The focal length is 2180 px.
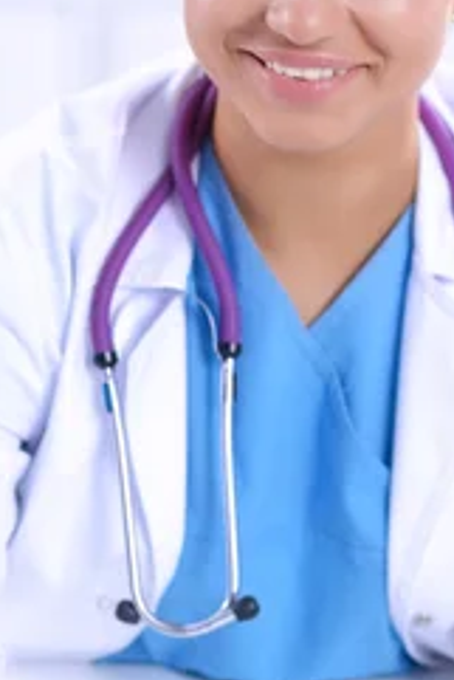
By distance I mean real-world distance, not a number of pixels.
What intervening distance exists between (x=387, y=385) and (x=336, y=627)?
166 millimetres

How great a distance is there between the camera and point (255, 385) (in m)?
1.44

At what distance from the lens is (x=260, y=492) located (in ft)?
4.68

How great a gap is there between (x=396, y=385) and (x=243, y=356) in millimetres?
105

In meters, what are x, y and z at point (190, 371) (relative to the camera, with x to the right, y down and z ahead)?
(-0.02, 0.02, 1.42)

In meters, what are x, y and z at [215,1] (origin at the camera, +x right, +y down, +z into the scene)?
(-0.01, -0.21, 1.32)

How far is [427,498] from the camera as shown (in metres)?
1.41

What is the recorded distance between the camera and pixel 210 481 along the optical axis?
1.42 meters

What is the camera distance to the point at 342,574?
1.43 meters

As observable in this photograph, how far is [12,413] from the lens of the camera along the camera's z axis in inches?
52.9

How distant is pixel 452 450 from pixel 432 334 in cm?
8

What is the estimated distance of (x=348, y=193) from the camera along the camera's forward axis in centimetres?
148

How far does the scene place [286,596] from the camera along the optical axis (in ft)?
4.67

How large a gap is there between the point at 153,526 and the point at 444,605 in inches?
7.6

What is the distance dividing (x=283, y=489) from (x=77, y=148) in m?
0.26

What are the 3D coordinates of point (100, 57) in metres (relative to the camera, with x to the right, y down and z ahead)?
(-0.17, -0.37, 2.85)

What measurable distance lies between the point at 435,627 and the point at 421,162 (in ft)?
1.06

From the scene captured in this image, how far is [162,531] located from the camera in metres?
1.39
